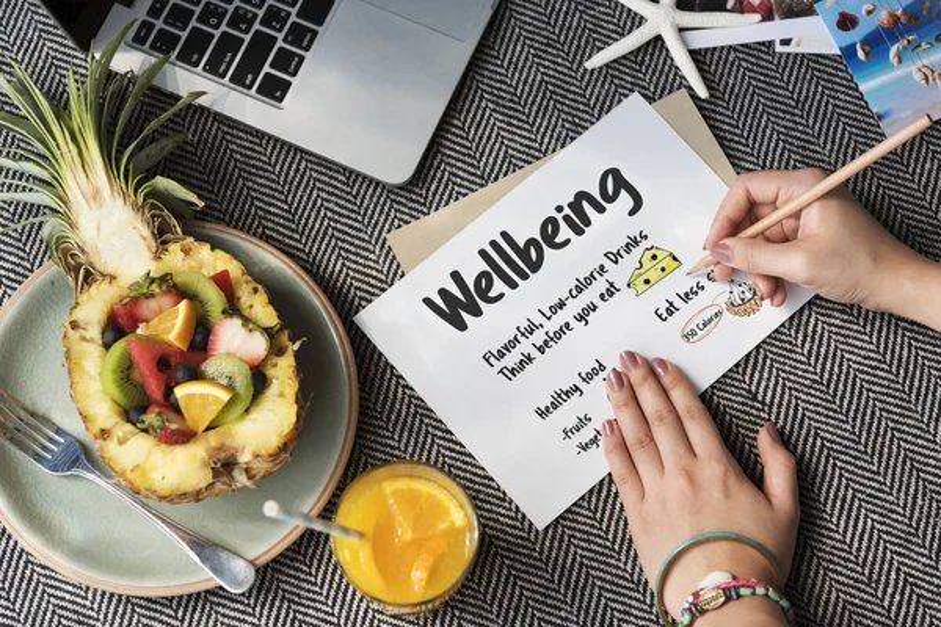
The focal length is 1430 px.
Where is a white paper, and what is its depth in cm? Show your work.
Location: (538, 297)
Opposite edges: (457, 434), (701, 162)
Span in the image = √((701 − 457)² + (434 − 162)²) = 365 px
Physical span ≈ 24.4 cm
Depth = focal length × physical span / span in the image = 1430 × 24.4 / 365 = 95.6 cm
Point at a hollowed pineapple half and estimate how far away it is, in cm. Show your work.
Location: (214, 445)
Opposite edges: (98, 282), (251, 480)
Span in the image = √((251 − 98)² + (480 − 282)²) = 250 px
Physical span ≈ 14.7 cm
Depth = focal length × physical span / span in the image = 1430 × 14.7 / 250 = 84.1 cm
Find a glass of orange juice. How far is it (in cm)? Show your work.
Location: (406, 536)
Opposite edges: (399, 461), (414, 613)
Span in the image = √((414 − 399)² + (613 − 461)²) = 153 px
Physical span ≈ 9.5 cm
Depth = focal length × physical span / span in the image = 1430 × 9.5 / 153 = 88.8 cm
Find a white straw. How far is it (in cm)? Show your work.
Location: (309, 521)
Opposite edges: (264, 507), (363, 538)
Span in the image = √((363 − 264)² + (538 − 507)²) = 104 px
Physical span ≈ 5.9 cm
Depth = focal length × physical span / span in the image = 1430 × 5.9 / 104 = 81.1 cm
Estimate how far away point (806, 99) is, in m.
0.97
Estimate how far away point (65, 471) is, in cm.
89.2
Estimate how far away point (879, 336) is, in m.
0.96
